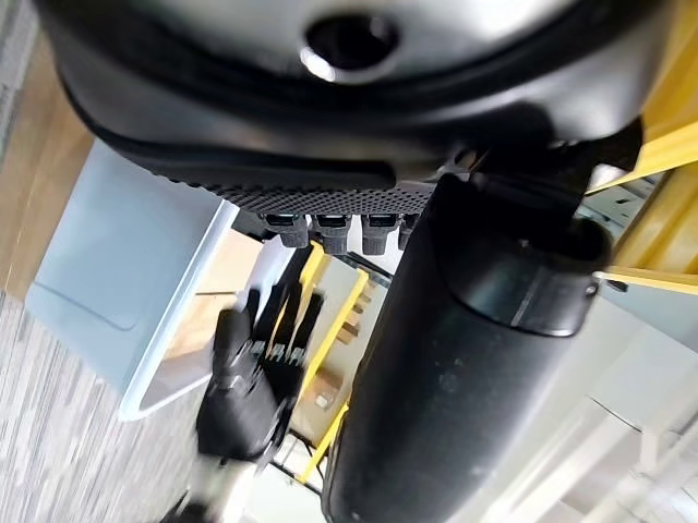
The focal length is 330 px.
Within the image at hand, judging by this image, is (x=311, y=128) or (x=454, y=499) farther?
(x=454, y=499)

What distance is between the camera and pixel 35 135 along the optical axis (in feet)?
1.951

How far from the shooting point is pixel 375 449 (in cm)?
7.6

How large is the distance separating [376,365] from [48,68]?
33.91 inches

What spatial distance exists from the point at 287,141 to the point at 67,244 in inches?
29.43

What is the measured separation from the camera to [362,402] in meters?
0.077

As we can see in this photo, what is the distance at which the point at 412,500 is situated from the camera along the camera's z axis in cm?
7.8

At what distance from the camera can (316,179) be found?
0.063 meters

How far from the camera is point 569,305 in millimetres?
52

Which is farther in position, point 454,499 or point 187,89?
point 454,499

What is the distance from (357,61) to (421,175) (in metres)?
0.025

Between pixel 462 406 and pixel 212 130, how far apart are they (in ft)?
0.213

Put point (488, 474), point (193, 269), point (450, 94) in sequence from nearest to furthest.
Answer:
point (450, 94)
point (488, 474)
point (193, 269)

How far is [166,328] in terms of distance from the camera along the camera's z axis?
547 mm

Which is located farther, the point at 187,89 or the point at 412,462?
the point at 412,462

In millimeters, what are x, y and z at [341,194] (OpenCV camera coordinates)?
(-6, -22, 88)

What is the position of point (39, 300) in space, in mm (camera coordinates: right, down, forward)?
(-594, 40, 604)

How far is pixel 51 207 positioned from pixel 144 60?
30.57 inches

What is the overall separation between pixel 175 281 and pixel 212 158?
0.564 m

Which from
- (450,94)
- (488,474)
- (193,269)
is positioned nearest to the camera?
(450,94)

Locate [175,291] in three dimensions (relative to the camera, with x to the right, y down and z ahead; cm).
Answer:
(-30.9, 2.2, 54.4)

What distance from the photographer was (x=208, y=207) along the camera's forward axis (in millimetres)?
531

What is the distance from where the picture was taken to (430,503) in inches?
3.02
